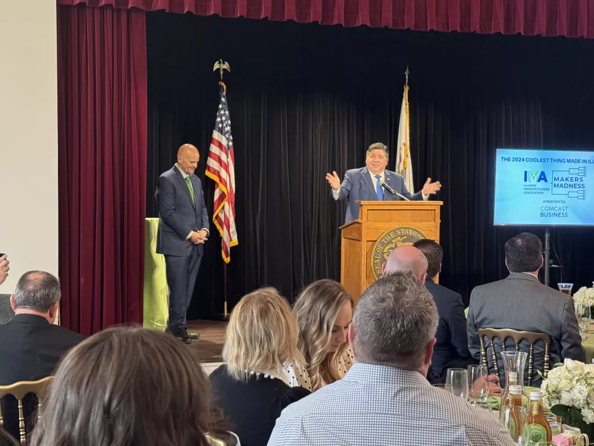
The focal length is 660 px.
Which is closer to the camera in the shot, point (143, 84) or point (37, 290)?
point (37, 290)

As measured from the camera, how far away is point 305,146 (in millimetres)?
7691

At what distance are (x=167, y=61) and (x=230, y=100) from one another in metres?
0.79

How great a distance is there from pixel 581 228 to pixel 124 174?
571 cm

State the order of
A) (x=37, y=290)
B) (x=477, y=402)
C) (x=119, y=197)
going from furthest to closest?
(x=119, y=197), (x=37, y=290), (x=477, y=402)

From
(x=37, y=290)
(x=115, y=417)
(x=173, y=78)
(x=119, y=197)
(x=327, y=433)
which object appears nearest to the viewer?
(x=115, y=417)

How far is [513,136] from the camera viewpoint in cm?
816

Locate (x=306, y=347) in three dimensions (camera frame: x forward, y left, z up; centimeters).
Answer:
(241, -4, -46)

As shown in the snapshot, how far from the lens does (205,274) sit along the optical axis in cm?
736

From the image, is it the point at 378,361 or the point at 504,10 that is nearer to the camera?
the point at 378,361

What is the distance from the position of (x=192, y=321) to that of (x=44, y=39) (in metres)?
3.44

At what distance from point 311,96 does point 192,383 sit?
6.96 m

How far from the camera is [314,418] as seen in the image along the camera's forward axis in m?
1.34

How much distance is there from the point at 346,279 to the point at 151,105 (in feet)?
9.78

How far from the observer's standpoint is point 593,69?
8.02 meters

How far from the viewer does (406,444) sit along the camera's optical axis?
1285 mm

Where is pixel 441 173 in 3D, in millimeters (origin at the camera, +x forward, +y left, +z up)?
(8094, -1777, 602)

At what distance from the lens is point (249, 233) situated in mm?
7492

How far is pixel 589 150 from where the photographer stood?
751cm

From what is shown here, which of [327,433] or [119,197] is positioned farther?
[119,197]

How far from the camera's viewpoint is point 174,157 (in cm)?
717

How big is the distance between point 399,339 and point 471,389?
0.80 m

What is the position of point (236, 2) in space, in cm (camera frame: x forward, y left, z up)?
(539, 49, 180)
